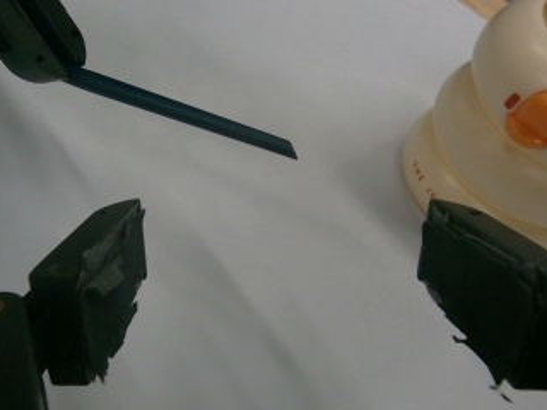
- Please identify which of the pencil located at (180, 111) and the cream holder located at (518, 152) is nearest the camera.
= pencil
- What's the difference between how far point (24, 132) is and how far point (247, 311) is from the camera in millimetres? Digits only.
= 29
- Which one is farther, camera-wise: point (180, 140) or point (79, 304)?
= point (180, 140)
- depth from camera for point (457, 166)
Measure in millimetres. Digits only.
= 185
